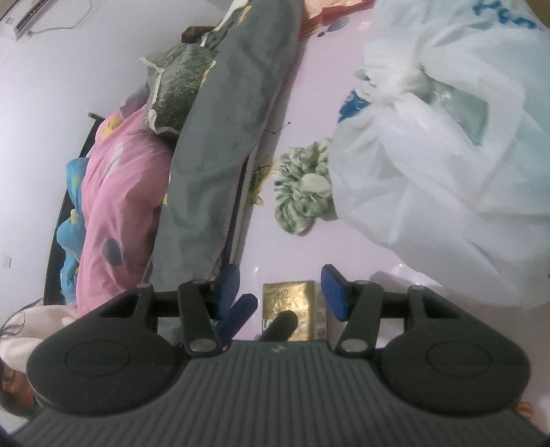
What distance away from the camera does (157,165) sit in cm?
42.7

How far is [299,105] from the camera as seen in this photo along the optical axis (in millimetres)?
312

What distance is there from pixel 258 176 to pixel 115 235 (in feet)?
0.940

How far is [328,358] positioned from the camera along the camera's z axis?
0.052 m

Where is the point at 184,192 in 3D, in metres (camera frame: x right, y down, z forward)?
(-0.117, -0.022, 0.302)

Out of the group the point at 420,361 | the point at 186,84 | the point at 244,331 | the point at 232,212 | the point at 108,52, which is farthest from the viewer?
the point at 108,52

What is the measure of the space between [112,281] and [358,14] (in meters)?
0.614

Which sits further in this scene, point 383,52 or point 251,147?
point 251,147

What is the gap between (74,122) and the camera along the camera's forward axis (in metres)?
1.595

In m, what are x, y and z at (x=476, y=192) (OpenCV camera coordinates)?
(0.070, -0.006, 0.071)

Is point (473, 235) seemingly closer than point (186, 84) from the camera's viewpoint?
Yes

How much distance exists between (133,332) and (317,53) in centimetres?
39.1

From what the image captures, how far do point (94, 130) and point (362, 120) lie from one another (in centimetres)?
233.8

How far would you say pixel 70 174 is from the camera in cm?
81.6

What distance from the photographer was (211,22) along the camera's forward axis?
2.067 m

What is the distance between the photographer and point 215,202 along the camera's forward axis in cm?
29.1

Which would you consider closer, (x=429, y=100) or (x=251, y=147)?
(x=429, y=100)

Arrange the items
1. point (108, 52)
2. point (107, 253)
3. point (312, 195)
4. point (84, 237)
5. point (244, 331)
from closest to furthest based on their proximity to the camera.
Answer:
point (312, 195), point (244, 331), point (107, 253), point (84, 237), point (108, 52)

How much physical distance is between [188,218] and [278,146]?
0.462 feet

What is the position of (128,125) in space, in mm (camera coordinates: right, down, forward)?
(-428, -241, 609)

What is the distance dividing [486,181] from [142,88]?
92.3cm

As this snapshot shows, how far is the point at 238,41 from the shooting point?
1.161ft

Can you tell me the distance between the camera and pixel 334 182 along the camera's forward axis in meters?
0.163
